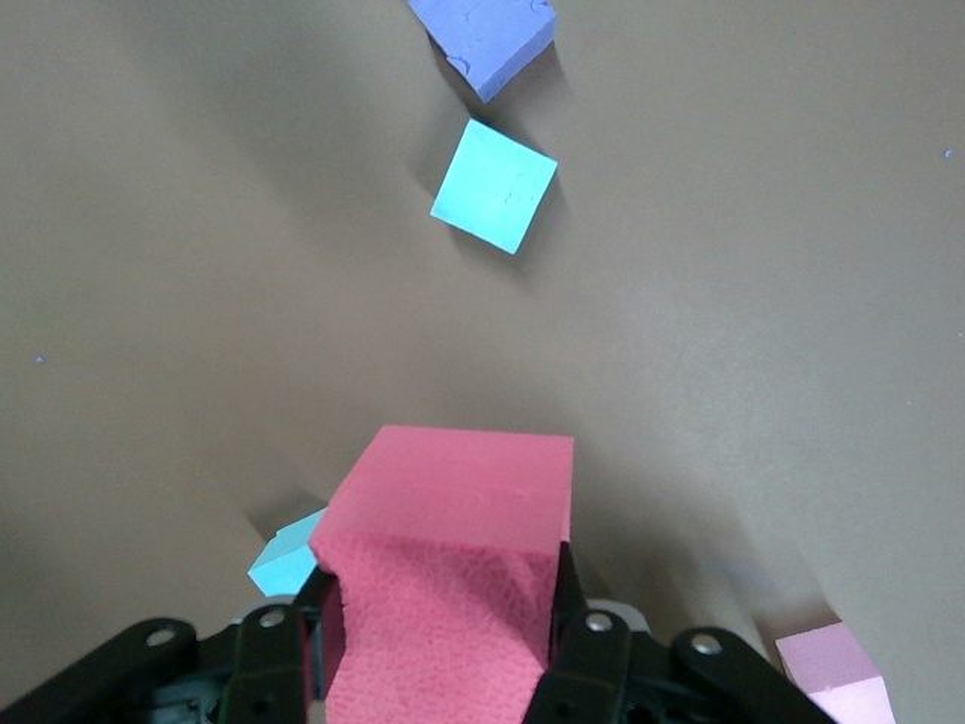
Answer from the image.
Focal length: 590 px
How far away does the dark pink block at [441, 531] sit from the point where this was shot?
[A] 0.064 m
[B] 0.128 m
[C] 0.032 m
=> [B] 0.128 m
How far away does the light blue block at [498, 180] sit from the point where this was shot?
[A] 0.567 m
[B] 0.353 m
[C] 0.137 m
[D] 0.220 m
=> [B] 0.353 m
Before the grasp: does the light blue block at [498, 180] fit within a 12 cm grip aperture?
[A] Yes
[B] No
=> [A] Yes
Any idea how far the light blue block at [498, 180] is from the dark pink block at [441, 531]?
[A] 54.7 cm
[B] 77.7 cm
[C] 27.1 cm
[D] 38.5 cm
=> [C] 27.1 cm
